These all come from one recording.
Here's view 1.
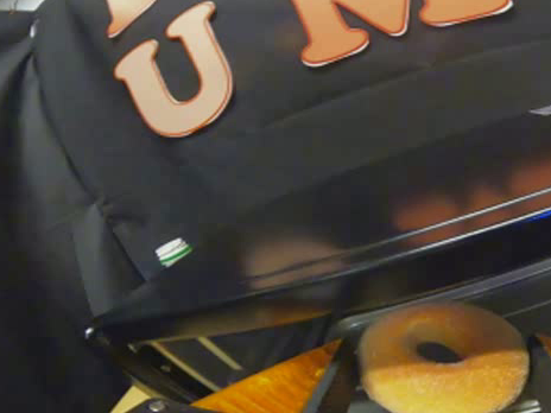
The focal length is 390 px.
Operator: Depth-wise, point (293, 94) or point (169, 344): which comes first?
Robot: Point (169, 344)
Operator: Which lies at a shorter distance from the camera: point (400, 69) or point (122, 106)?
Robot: Point (400, 69)
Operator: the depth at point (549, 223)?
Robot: 2.8 in
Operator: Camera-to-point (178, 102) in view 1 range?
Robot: 28.0 in
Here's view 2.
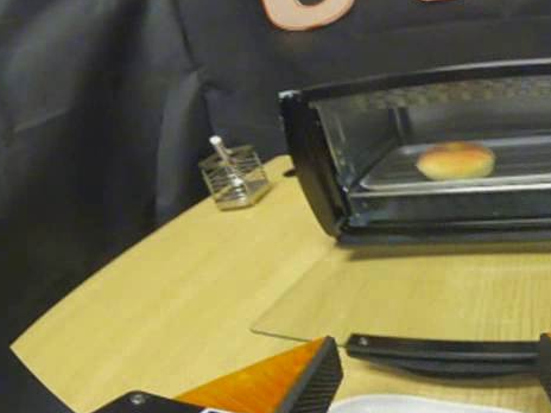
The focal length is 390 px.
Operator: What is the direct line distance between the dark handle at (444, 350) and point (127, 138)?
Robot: 39.2 in
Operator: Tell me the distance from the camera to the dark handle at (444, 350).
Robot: 7.1 in
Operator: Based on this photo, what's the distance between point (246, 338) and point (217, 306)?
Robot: 3.1 in
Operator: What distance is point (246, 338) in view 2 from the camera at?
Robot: 12.6 in
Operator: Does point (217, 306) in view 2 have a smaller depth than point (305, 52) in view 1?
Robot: Yes
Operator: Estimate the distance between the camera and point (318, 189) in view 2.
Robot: 14.4 in
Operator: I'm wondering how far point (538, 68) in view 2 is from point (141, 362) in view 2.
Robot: 17.3 in
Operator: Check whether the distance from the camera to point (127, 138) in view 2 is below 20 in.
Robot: No
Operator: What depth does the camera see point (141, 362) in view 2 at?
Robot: 13.2 in
